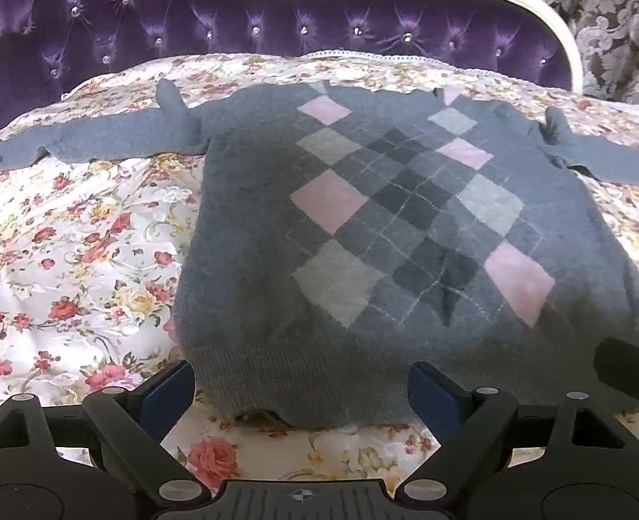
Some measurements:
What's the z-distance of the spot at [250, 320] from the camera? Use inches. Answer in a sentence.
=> In this image, the depth of the spot at [250, 320] is roughly 9.7 in.
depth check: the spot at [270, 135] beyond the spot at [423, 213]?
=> yes
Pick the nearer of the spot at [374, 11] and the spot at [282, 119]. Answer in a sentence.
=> Weighing the spot at [374, 11] against the spot at [282, 119] for camera distance, the nearer is the spot at [282, 119].
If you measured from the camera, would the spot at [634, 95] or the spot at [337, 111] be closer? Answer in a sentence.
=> Of the spot at [337, 111] and the spot at [634, 95], the one nearer the lens is the spot at [337, 111].
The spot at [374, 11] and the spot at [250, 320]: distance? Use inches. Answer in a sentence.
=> From the spot at [374, 11] to the spot at [250, 320] it is 25.9 in.
